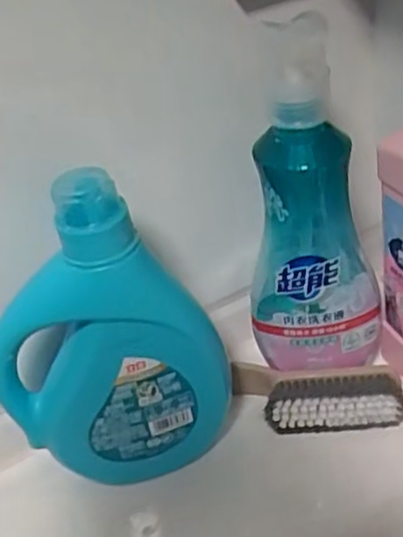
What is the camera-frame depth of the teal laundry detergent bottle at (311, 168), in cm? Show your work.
Opposite edges: (317, 12), (315, 370)
True size across the view ≈ 25.3 cm
Size in the image = sqrt((317 - 315)^2 + (370 - 12)^2) = 358 px
Focal length ≈ 690 px
Distance from the camera = focal length * true size / size in the image = 690 * 25.3 / 358 = 48.8 cm
